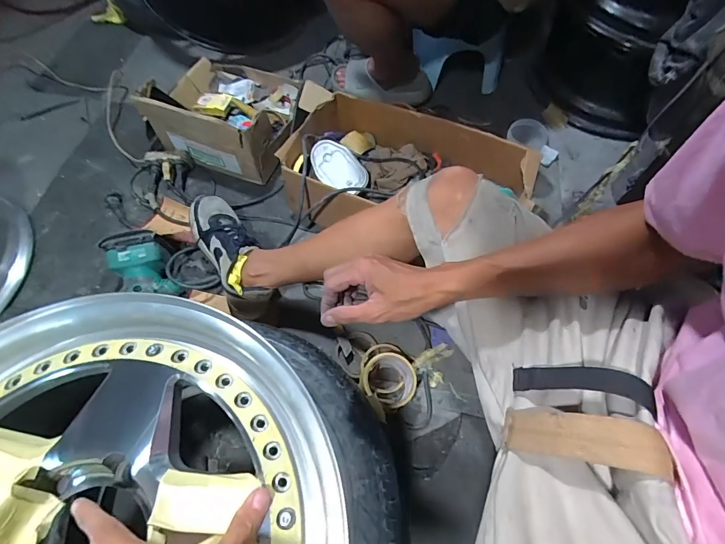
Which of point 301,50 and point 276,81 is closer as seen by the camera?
point 276,81

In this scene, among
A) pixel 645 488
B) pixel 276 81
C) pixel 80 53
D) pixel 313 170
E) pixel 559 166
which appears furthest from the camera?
pixel 80 53

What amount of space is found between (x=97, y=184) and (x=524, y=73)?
1.128 meters

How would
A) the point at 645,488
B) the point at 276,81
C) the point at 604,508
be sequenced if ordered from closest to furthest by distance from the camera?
the point at 645,488 < the point at 604,508 < the point at 276,81

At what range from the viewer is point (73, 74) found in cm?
113.4

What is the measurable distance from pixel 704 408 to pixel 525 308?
19.7 cm

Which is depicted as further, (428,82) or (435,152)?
(428,82)

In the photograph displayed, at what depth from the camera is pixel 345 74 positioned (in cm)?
106.3

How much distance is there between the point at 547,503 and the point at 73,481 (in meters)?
0.436

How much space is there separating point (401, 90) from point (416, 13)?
0.295 m

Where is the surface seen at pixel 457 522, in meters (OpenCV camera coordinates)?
(0.151, 0.398, 0.620)

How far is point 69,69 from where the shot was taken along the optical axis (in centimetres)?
113.9

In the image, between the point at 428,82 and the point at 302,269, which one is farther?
the point at 428,82

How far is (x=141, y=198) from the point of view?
91.2 cm

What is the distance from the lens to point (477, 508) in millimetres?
631

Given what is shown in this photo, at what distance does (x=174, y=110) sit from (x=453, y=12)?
23.93 inches

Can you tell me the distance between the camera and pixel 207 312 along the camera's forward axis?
41.2 centimetres

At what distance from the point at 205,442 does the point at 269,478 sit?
14.59 inches

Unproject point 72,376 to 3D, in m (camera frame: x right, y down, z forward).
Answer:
(-0.298, 0.107, 0.400)

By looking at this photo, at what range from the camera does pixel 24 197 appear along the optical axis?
36.65 inches

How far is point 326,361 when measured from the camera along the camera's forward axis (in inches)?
23.21

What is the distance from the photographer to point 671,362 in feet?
1.103

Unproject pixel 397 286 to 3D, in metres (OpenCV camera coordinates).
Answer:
(0.037, 0.016, 0.417)
